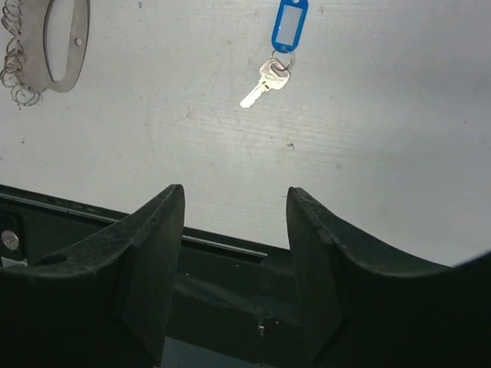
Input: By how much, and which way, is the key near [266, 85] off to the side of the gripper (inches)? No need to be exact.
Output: Right by 1 in
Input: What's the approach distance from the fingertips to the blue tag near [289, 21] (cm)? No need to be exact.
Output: 18 cm
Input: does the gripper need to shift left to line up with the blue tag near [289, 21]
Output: No
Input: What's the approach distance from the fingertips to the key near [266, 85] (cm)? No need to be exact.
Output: 16 cm
